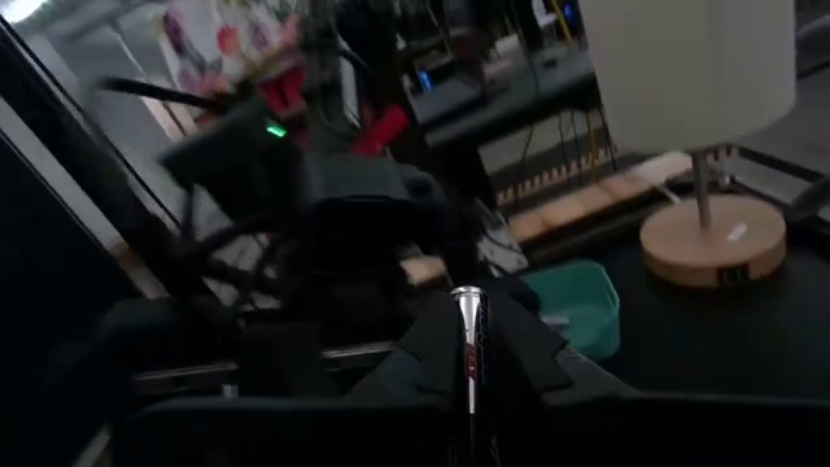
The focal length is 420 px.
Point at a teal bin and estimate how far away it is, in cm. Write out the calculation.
Pixel: (572, 286)
Edge pixels: (560, 266), (604, 358)
Size in the image = √((604 − 560)² + (358 − 266)²) = 102 px
True size ≈ 11.3 cm
Distance from the camera = focal length × true size ÷ size in the image = 420 × 11.3 ÷ 102 = 46.5 cm
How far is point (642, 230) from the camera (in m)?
0.53
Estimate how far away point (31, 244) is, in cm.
216.4
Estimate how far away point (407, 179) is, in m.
0.19
